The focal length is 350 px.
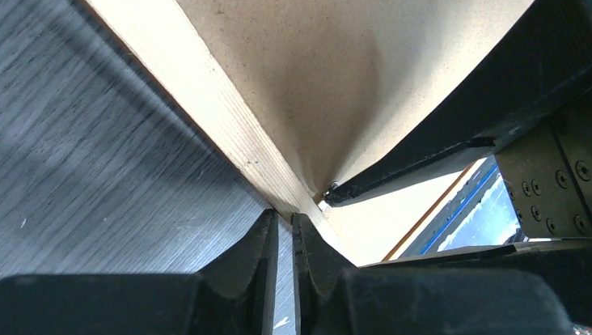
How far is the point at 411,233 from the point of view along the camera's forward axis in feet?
0.839

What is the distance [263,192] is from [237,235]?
4.4cm

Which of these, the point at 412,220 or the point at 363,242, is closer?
the point at 363,242

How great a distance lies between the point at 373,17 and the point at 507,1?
105 millimetres

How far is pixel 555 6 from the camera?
7.7cm

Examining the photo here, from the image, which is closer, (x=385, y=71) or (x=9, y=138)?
(x=9, y=138)

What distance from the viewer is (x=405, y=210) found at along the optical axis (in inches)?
9.17

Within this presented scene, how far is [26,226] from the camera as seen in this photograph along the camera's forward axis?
0.097m

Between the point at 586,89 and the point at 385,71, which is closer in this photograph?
the point at 586,89

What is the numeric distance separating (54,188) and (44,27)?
0.044 metres

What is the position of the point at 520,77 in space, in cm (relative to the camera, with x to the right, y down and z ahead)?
(5.7, -2.3, 9.0)

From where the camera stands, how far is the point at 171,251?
0.139 m

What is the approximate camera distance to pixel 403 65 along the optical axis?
0.157 metres

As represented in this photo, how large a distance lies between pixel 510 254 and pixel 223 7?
4.32 inches

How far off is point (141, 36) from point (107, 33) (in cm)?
1.6

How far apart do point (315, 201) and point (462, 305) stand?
5.25 inches

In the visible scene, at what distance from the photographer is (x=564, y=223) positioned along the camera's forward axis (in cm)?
11.6

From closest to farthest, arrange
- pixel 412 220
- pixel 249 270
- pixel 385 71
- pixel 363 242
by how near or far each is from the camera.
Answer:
pixel 249 270, pixel 385 71, pixel 363 242, pixel 412 220

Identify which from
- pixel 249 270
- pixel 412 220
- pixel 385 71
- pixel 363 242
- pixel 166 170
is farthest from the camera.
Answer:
pixel 412 220

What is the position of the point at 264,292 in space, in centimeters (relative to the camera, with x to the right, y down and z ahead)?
(-0.7, 3.0, 8.2)

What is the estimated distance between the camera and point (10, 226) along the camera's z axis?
9.4 cm

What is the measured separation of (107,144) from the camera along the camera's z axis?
3.97 inches

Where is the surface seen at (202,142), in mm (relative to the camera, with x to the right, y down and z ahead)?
(-33, -9, 123)
